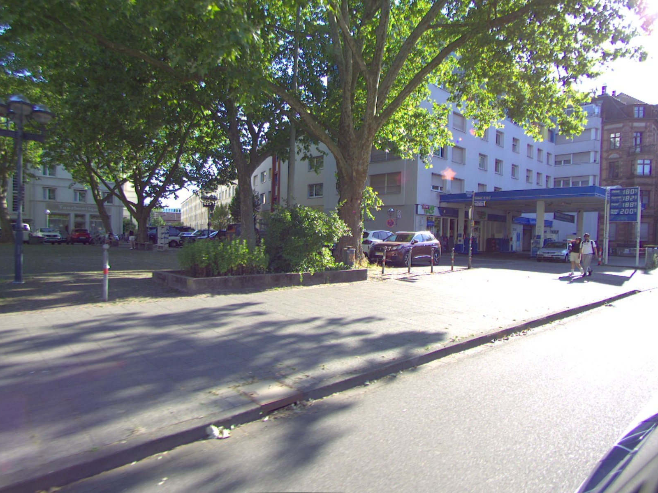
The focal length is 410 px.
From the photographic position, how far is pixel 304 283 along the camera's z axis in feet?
34.7

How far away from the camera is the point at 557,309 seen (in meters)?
8.99

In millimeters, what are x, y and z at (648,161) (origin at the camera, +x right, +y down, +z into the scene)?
(36767, -9448, 49859)

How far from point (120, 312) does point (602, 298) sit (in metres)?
11.4

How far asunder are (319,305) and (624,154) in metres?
56.9

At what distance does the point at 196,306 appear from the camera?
23.2 ft

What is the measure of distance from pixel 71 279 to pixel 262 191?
45.5 m

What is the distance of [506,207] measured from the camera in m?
43.4

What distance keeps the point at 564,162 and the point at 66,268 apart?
191 ft

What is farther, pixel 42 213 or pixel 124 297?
pixel 42 213

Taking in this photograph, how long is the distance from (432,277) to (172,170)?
25.0 m

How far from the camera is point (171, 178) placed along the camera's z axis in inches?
1362

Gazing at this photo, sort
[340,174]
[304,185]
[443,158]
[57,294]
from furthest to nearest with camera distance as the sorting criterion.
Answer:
[304,185] → [443,158] → [340,174] → [57,294]

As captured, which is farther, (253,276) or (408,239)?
(408,239)

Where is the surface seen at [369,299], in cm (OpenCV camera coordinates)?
(85, 108, 871)

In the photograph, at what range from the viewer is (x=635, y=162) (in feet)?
166

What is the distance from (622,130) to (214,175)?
48.7 metres

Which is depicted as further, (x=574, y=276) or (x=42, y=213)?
(x=42, y=213)

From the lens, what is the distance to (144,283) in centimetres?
912

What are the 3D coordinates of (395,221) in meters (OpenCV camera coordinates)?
(5.50, -2.03, 34.37)

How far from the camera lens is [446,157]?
117 feet

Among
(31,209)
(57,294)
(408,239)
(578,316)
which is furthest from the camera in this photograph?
(31,209)

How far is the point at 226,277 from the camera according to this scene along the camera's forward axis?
29.4ft
